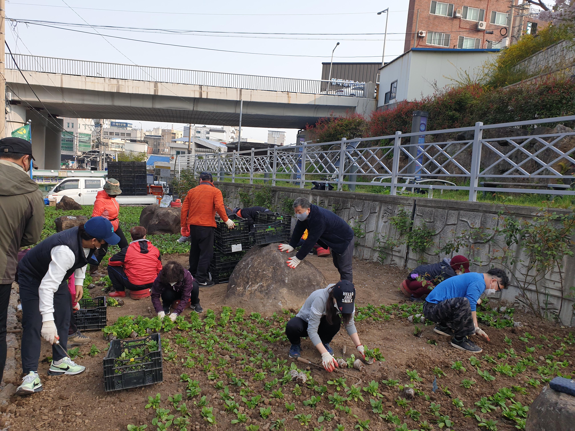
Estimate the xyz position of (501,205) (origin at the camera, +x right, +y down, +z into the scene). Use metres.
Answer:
(2.98, -0.14, 5.10)

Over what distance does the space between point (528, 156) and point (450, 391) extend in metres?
3.69

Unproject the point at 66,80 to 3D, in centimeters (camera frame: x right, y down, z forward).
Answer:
(-1330, -809, 2197)

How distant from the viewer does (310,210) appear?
16.1 feet

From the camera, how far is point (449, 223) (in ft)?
19.5

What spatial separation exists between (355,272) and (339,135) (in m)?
12.8

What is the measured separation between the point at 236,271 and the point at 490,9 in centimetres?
3785

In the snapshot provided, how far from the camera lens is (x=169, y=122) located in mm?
29719

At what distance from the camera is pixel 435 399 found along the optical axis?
3.17 meters

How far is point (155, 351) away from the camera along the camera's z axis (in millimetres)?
3234

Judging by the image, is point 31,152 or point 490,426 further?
point 31,152

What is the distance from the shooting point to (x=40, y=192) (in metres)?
2.95

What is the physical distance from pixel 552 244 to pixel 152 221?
10.0 metres

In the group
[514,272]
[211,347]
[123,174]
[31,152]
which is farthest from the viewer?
[123,174]

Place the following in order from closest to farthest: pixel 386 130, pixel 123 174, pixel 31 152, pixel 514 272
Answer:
pixel 31 152 → pixel 514 272 → pixel 386 130 → pixel 123 174

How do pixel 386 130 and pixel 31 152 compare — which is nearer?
pixel 31 152

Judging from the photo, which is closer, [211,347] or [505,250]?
[211,347]

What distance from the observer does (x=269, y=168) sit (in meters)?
12.9

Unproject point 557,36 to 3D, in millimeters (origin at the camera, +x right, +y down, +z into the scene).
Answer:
(10228, -6760, 13828)

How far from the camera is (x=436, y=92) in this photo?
19.2 meters

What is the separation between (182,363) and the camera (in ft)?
12.1

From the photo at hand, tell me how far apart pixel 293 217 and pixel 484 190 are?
515 centimetres

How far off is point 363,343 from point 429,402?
42.5 inches
